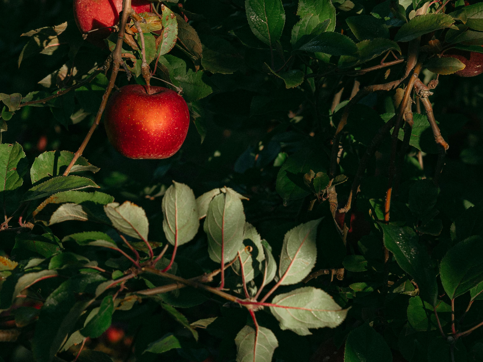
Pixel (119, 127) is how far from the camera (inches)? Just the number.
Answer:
25.4
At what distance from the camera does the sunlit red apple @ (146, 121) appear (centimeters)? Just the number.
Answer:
63.2
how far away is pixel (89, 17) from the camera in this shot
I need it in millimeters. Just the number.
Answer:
648
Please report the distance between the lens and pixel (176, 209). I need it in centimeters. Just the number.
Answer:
56.2
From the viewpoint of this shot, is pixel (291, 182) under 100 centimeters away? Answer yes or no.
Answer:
Yes.
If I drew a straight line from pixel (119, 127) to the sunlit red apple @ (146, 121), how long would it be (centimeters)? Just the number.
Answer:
2.8
